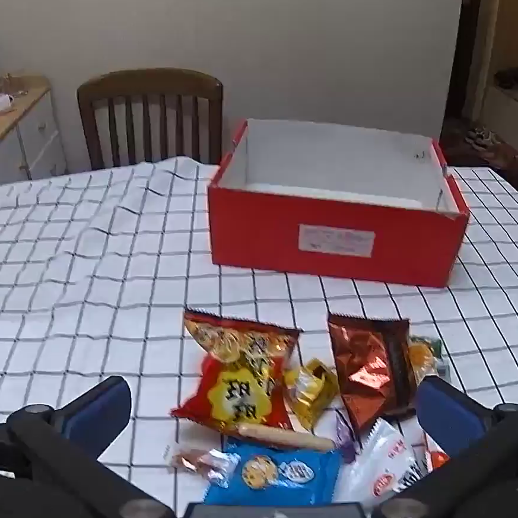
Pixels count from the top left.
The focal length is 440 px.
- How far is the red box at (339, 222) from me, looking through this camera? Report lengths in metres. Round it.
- 0.46m.
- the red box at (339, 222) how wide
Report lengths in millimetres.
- 275mm.
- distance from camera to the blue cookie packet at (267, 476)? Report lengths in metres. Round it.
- 0.30m.
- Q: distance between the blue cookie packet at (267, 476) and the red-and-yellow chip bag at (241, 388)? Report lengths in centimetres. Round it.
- 7cm.
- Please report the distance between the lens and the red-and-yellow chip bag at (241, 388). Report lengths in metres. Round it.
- 0.34m.
